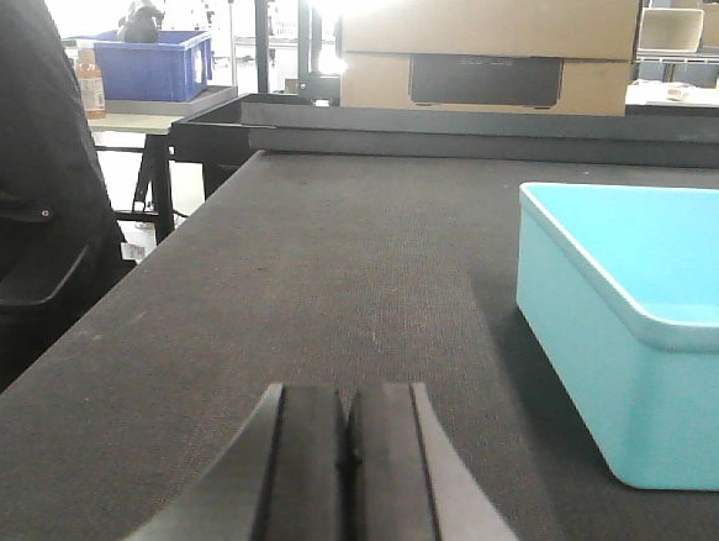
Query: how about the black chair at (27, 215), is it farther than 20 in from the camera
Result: Yes.
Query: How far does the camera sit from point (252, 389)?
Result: 15.1 in.
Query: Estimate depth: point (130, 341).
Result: 17.1 in.
